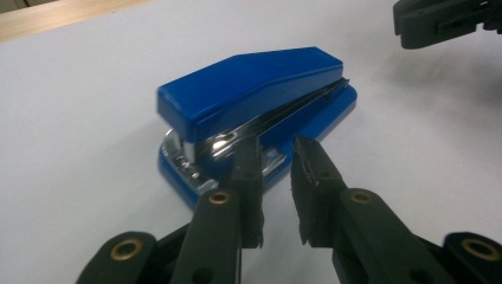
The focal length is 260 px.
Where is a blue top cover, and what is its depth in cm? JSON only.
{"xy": [210, 101], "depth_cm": 9.2}
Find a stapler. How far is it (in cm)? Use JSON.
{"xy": [274, 96], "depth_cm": 11.6}
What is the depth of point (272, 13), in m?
0.258
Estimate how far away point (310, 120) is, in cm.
15.6
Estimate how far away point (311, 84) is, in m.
0.137
